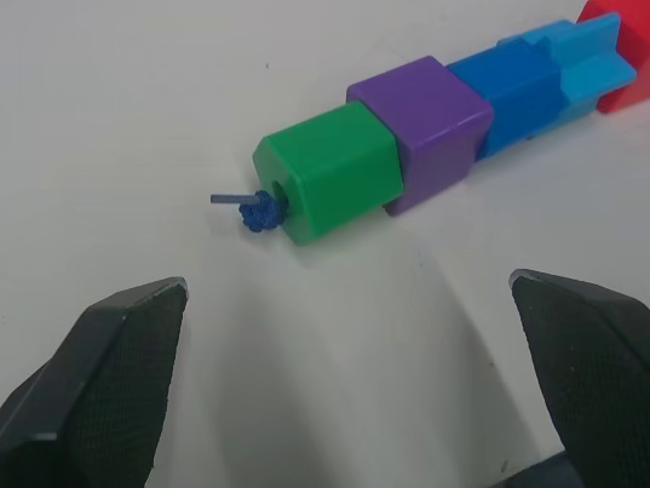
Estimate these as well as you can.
Find the distance between the green block at (327,173) and the camera. 120 millimetres
Find the difference in distance from the camera, point (264,213) versus point (620,359). 61 millimetres
How much distance separates the camera from point (154,254)? 134 millimetres
quick q: point (452,373) under 60 millimetres from the cam? Reply YES or NO. NO
Estimate depth: point (374,309). 129 millimetres
